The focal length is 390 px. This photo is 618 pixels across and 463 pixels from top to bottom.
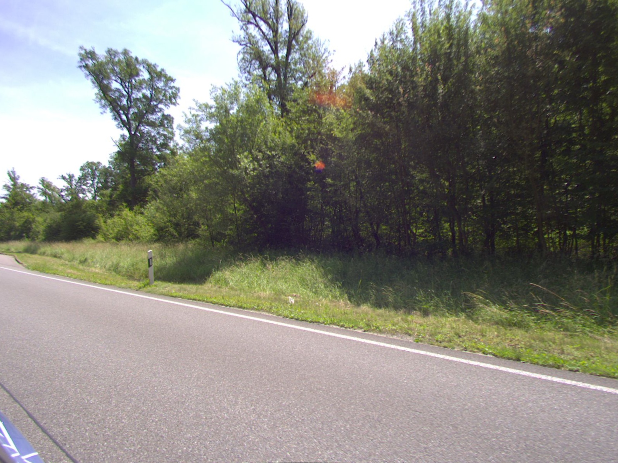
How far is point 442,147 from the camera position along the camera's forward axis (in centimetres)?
1218

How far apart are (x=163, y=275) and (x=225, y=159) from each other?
5.54 metres

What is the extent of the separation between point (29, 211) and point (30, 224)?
10221mm

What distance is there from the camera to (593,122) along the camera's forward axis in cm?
1057

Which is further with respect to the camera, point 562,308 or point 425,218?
point 425,218

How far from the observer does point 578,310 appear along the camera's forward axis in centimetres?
652

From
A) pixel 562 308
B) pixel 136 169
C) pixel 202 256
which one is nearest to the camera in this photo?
pixel 562 308

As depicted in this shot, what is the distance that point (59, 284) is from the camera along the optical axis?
12782 millimetres

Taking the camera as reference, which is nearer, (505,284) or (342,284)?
(505,284)

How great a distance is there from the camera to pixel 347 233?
15660 millimetres

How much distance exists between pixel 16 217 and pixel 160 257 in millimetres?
65046

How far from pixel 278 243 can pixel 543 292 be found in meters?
12.9

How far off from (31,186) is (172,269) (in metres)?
79.5

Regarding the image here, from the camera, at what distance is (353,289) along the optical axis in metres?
9.54

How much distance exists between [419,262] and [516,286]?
379 cm

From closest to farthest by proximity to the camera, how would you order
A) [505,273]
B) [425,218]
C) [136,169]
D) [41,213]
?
1. [505,273]
2. [425,218]
3. [136,169]
4. [41,213]

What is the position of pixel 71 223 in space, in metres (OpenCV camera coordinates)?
(-29.50, -0.89, 47.41)

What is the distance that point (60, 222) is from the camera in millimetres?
52015

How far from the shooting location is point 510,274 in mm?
9308

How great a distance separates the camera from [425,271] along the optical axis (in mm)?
10092

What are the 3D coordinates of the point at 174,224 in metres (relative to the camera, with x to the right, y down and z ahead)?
(-9.29, -0.48, 26.43)

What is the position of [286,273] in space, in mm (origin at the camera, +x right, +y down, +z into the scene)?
(-718, 1289, 12138)

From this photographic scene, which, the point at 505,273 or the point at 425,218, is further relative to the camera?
the point at 425,218
